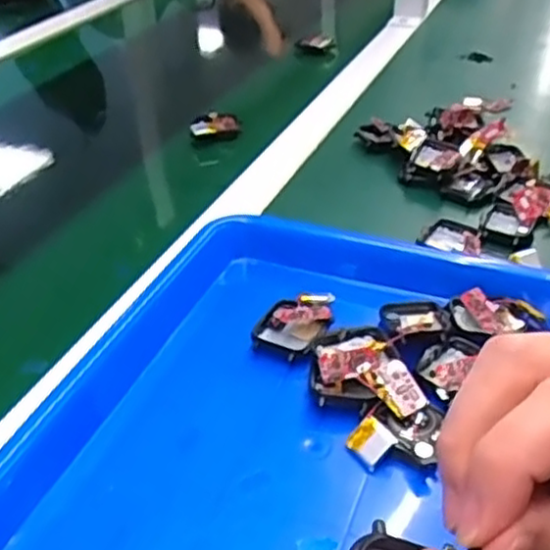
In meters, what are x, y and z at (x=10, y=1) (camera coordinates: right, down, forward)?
(-0.391, -0.403, 1.100)

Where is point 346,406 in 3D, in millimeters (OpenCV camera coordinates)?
(37, 67, 362)

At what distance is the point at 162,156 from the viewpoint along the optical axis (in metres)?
1.24

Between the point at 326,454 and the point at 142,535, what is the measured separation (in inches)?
3.77

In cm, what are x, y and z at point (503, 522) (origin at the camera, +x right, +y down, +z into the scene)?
(5.5, 6.0, 16.8)

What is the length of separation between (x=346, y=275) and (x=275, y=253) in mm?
50

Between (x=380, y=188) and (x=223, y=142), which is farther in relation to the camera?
(x=223, y=142)

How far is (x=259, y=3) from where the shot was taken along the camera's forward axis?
2.14 metres

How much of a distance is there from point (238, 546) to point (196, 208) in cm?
101.5

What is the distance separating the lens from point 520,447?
169 millimetres

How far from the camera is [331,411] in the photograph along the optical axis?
1.190 ft

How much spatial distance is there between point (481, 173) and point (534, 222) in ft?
0.27

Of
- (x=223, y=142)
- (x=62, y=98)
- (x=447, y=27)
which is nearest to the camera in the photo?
(x=223, y=142)

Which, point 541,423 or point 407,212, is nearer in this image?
point 541,423

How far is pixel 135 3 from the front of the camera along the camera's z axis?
44.08 inches

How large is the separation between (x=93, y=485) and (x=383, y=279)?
227mm

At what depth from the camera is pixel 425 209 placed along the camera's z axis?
22.57 inches

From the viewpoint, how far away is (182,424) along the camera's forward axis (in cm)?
36.4

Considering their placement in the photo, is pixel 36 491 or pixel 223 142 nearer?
pixel 36 491

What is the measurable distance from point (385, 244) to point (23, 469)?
0.835ft

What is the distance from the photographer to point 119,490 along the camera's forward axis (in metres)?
0.33

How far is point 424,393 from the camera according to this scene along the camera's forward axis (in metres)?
0.36

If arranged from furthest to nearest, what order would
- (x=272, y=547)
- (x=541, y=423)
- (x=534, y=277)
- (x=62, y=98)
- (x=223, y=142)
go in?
(x=62, y=98), (x=223, y=142), (x=534, y=277), (x=272, y=547), (x=541, y=423)
